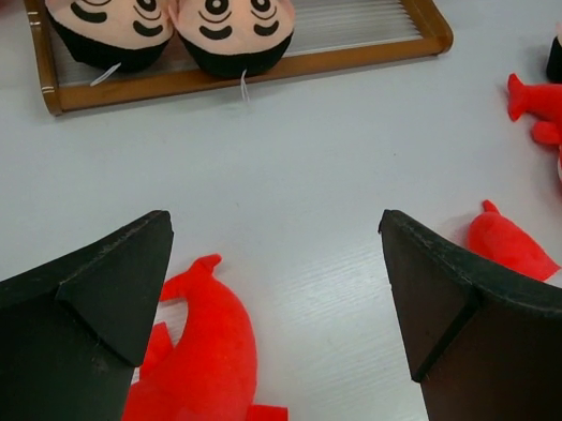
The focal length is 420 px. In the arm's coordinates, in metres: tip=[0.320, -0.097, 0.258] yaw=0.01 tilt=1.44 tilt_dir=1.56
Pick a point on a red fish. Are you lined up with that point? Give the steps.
Red fish: at (200, 379)
Going straight down, the gripper lands at: (232, 326)
Offset right in the picture: about -0.020 m
Offset up in the picture: about -0.038 m
Picture right, in the arm's axes = (cos(yaw), sin(yaw)) = (cos(0.01), sin(0.01)) = (1.000, 0.010)
Picture up, in the arm's axes = (-sin(yaw), cos(yaw)) = (-0.010, 1.000)
Move = offset right * picture right + offset up * picture up = -0.020 * (1.000, 0.010) + (-0.038) * (-0.010, 1.000) = (-0.020, -0.038) m
Target = tip + move = (0.320, -0.097) + (-0.020, -0.038) = (0.300, -0.135) m
Length of the move = sqrt((-0.020)^2 + (-0.038)^2) = 0.043 m
Lined up (within 0.02 m)? 0.043 >= 0.02, so no
